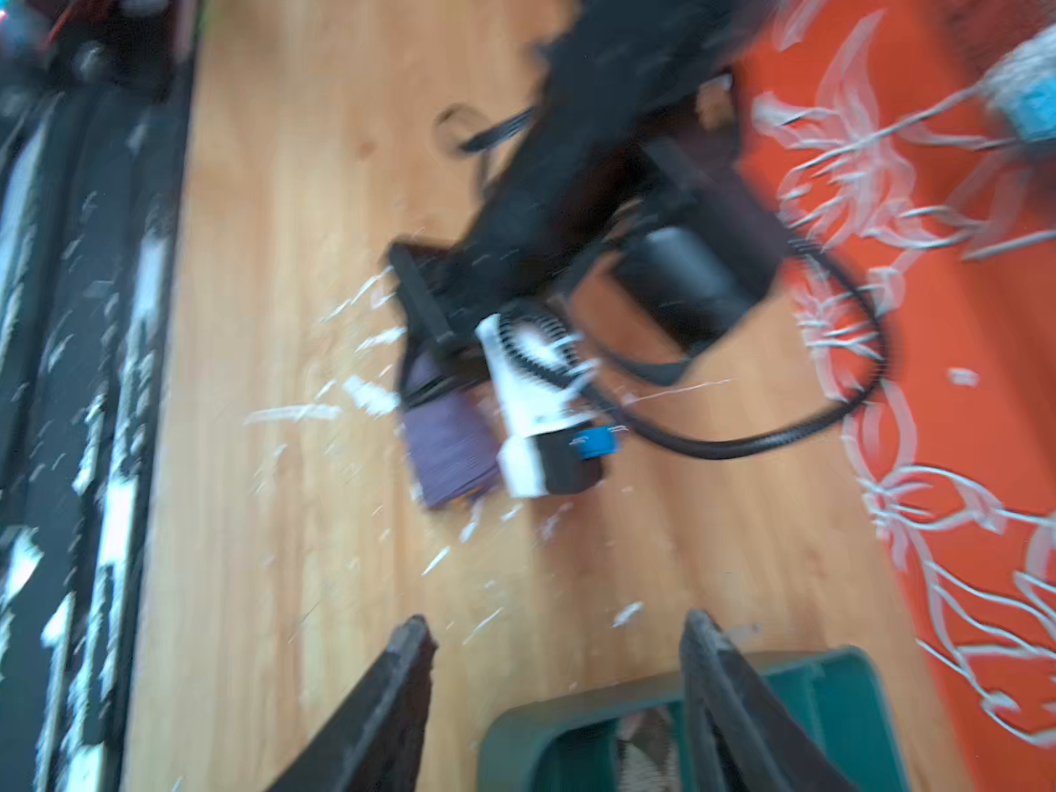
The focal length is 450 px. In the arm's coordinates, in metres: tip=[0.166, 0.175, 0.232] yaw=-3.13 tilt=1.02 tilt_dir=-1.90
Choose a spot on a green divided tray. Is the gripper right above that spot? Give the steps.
Green divided tray: at (852, 730)
Spot straight below the gripper: (379, 629)
Error right in the image ≈ 0.339 m
Error up in the image ≈ -0.067 m
Image right, in the arm's axes = (cos(yaw), sin(yaw)) = (cos(-3.13), sin(-3.13)) = (-1.000, -0.012)
Image up, in the arm's axes = (-sin(yaw), cos(yaw)) = (0.012, -1.000)
Move = error right × image right + error up × image up = 0.339 × (-1.000, -0.012) + (-0.067) × (0.012, -1.000) = (-0.340, 0.063) m
Goal = tip + move = (0.166, 0.175) + (-0.340, 0.063) = (-0.174, 0.238) m
Length of the move = √((-0.340)² + 0.063²) = 0.346 m
Lined up (within 0.02 m)? 0.346 ≥ 0.02, so no
